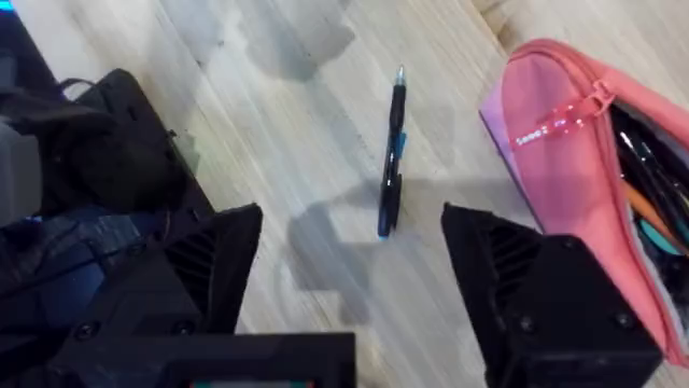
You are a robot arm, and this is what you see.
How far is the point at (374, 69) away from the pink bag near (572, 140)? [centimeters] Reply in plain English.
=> Roughly 16.6 centimetres.
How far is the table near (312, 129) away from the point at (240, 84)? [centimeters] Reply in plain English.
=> Roughly 8.0 centimetres.
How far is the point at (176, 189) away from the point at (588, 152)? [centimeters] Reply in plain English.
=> Roughly 32.7 centimetres.
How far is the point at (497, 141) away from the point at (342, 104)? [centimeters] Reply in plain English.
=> Roughly 13.3 centimetres.
